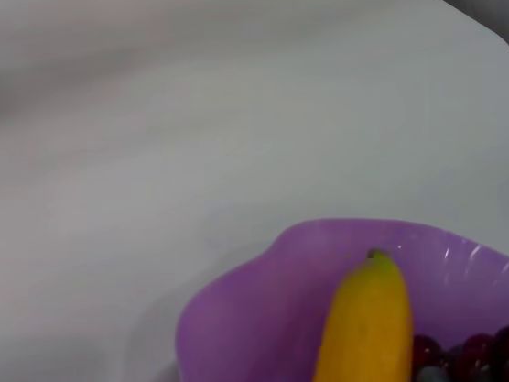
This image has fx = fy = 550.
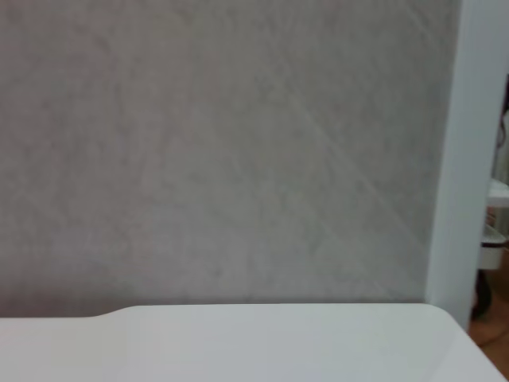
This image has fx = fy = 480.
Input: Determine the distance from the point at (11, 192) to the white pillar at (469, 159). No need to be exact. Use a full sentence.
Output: Between the point at (11, 192) and the white pillar at (469, 159), the distance is 54 centimetres.
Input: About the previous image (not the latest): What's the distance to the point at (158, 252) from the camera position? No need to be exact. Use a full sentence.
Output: From the lens, the point at (158, 252) is about 31 centimetres away.
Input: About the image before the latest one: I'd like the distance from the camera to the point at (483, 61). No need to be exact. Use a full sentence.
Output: From the lens, the point at (483, 61) is about 55 centimetres away.
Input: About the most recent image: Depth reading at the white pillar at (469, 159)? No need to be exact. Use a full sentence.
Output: In camera coordinates, the white pillar at (469, 159) has a depth of 56 centimetres.
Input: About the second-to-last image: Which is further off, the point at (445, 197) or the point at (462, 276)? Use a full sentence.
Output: Between the point at (445, 197) and the point at (462, 276), the greater distance from the camera belongs to the point at (445, 197).
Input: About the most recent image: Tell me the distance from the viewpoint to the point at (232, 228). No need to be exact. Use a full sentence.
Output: The photo places the point at (232, 228) at a depth of 59 centimetres.
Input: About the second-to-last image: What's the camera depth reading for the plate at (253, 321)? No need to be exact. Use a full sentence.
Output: The plate at (253, 321) is at a depth of 25 centimetres.
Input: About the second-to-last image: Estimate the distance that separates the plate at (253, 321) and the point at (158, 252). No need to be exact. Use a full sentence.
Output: The point at (158, 252) lies at a distance from the plate at (253, 321) of about 8 centimetres.
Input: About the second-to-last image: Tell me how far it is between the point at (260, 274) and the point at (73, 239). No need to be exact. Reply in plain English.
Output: Straight-line distance, the point at (260, 274) to the point at (73, 239): 11 centimetres.
